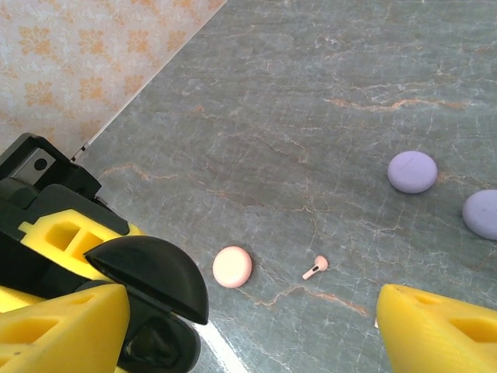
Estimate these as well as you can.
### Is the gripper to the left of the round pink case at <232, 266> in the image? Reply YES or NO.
NO

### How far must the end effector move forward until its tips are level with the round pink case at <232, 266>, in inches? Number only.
8.4

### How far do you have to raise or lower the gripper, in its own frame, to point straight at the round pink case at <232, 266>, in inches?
6.9 down

